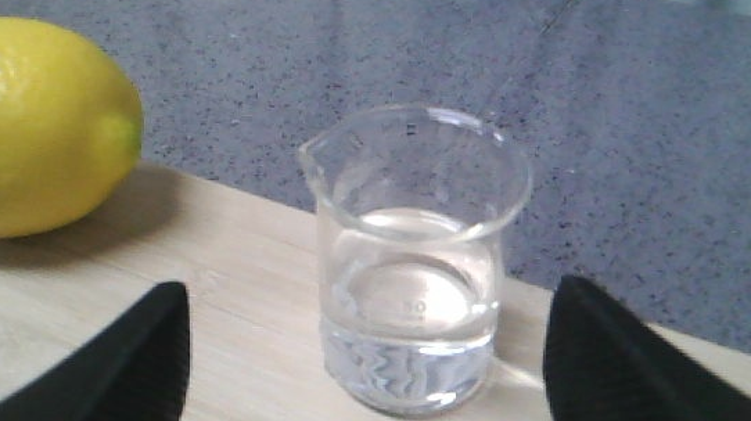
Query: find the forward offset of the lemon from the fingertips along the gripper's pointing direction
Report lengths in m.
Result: about 0.07 meters
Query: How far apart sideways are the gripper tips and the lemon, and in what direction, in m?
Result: left 0.09 meters
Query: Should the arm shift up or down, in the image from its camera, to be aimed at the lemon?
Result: up
